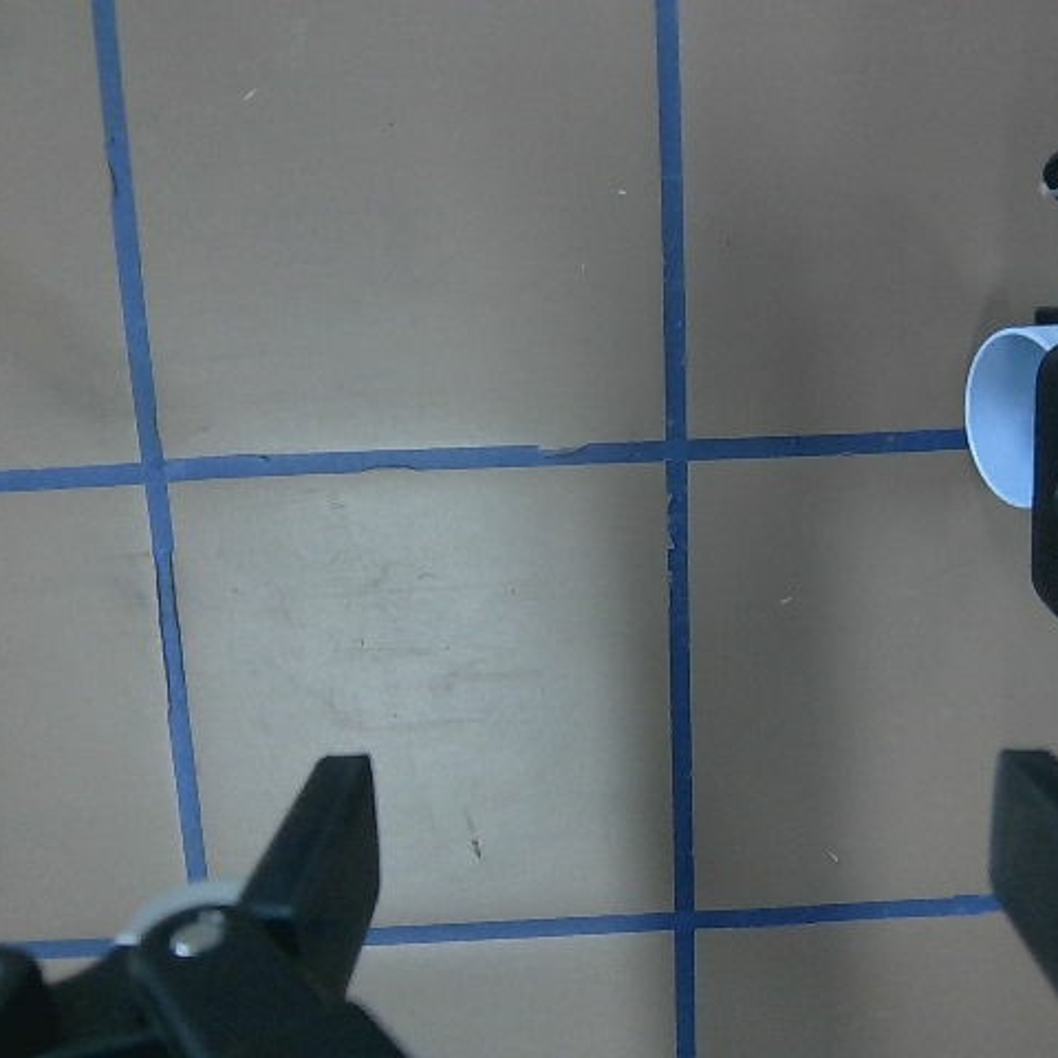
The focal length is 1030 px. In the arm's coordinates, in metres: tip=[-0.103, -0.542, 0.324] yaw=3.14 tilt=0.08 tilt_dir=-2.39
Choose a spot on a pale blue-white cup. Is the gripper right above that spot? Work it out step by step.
Pale blue-white cup: at (999, 397)
Spot straight below the gripper: (611, 502)
Offset right in the picture ≈ 0.172 m
Offset up in the picture ≈ 0.045 m
Picture right, in the arm's axes = (cos(yaw), sin(yaw)) = (cos(3.14), sin(3.14)) = (-1.000, 0.002)
Picture up, in the arm's axes = (-sin(yaw), cos(yaw)) = (-0.002, -1.000)
Move = offset right * picture right + offset up * picture up = 0.172 * (-1.000, 0.002) + 0.045 * (-0.002, -1.000) = (-0.172, -0.045) m
Goal = tip + move = (-0.103, -0.542) + (-0.172, -0.045) = (-0.275, -0.587) m
Distance to move = sqrt((-0.172)^2 + (-0.045)^2) = 0.178 m
Lined up (within 0.02 m)? 0.178 >= 0.02, so no
